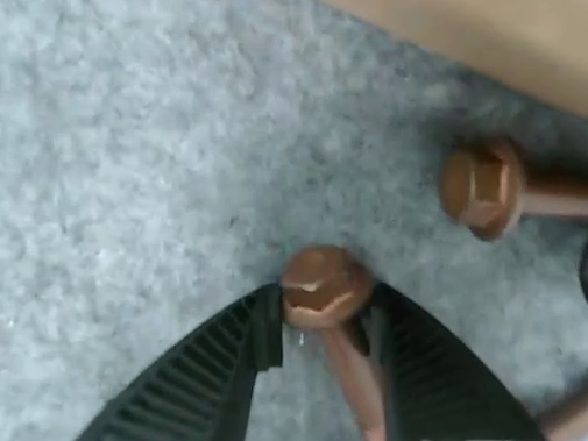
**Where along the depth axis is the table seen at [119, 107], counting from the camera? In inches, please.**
4.2

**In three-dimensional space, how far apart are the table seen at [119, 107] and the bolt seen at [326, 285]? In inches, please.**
2.2

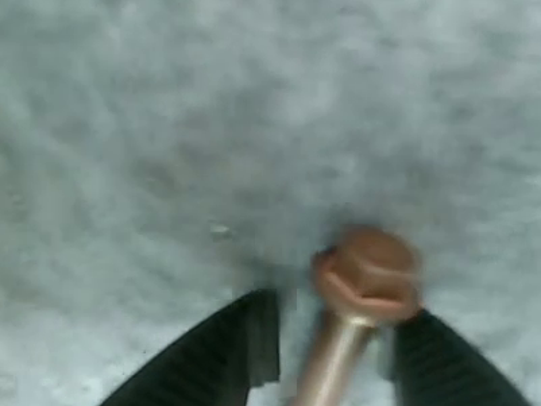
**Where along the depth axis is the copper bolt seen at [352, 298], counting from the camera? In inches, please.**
4.2

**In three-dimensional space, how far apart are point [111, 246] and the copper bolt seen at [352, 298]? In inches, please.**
1.8

